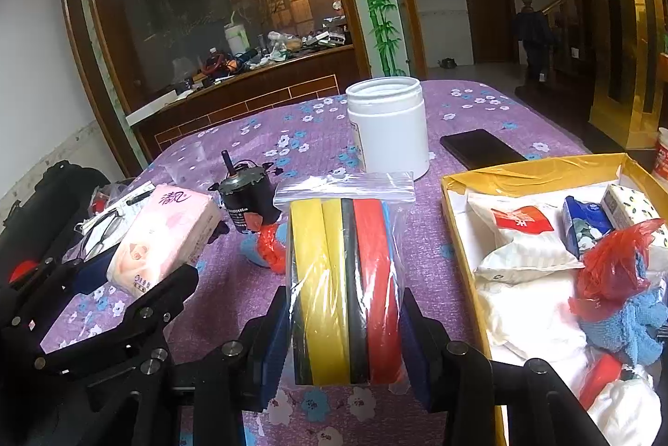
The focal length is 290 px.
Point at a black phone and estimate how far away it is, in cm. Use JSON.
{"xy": [477, 149], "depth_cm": 33.0}
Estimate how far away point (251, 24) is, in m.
1.110
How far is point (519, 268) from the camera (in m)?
0.138
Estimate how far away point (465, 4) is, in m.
3.101
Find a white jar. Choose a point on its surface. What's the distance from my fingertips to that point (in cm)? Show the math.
Where the fingertips would meet: at (343, 297), depth ≈ 12.9 cm
White jar: at (386, 113), depth ≈ 27.0 cm
Forward = object depth - fingertip depth = 27.0 - 12.9 = 14.1 cm
Right of the fingertips ≈ 4.5 cm
Down from the fingertips ≈ -14.0 cm
Straight-line distance = √(forward² + right² + down²) = √(14.1² + 4.5² + (-14.0)²) = 20.4 cm
